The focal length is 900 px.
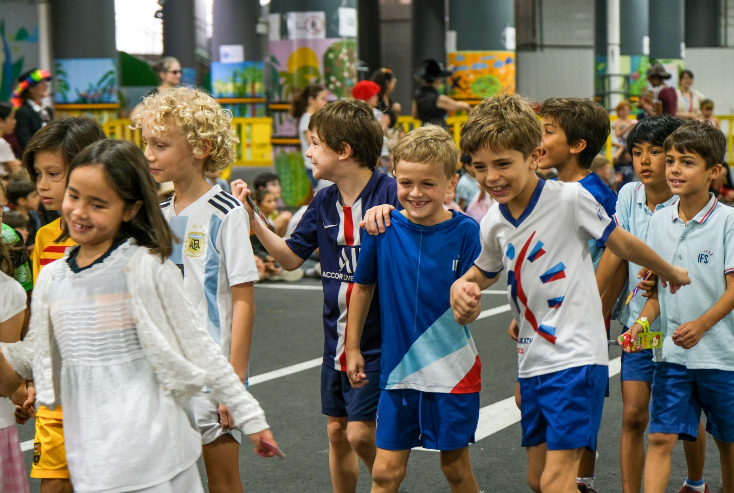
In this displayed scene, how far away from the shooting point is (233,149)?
363 cm

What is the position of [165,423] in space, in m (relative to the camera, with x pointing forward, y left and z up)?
(2.56, 0.57, -0.50)

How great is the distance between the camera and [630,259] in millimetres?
3342

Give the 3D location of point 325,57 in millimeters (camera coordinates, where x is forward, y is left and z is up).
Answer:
(14602, 673, 3053)

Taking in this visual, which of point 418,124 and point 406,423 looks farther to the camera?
point 418,124

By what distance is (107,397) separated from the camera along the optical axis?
254cm

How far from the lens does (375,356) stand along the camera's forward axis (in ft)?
12.2

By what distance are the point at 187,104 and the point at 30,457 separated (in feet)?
8.63

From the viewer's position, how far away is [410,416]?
3516 millimetres

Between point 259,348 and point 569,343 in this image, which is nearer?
point 569,343

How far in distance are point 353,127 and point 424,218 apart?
1.90 ft

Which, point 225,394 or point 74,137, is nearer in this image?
point 225,394

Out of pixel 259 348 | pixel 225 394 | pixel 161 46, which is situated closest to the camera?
pixel 225 394

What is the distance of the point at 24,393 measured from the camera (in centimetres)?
331

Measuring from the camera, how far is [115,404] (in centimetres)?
253

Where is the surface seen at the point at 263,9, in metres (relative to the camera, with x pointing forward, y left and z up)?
(38.69, 4.43, 10.17)

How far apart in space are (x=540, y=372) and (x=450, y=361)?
1.24 ft

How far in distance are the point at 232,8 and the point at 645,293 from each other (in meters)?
28.1

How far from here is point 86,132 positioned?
3.49 meters

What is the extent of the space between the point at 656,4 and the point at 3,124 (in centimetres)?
2793

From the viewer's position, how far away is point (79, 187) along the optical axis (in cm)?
261

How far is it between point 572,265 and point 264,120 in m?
17.8

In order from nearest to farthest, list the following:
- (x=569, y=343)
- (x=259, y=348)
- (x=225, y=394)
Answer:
(x=225, y=394) → (x=569, y=343) → (x=259, y=348)
